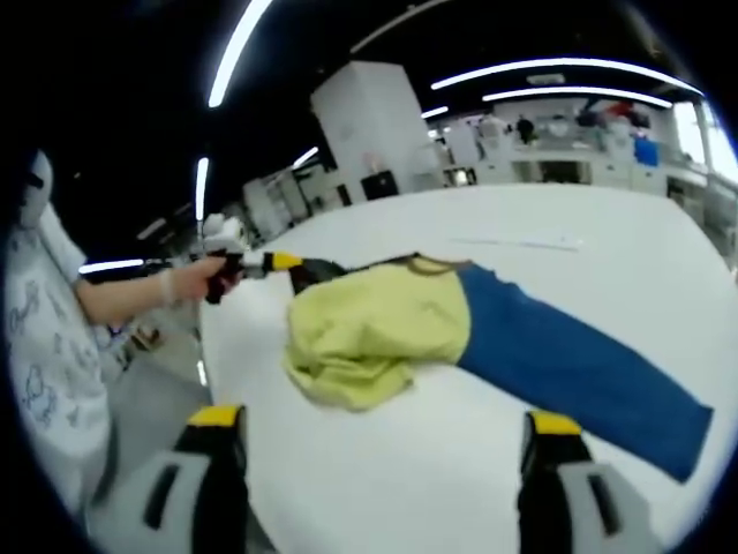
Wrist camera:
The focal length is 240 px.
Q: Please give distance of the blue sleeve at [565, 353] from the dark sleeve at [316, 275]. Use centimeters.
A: 37.5
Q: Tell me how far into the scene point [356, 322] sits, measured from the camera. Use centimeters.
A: 27.7
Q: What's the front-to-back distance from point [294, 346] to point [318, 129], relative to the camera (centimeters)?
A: 262.8
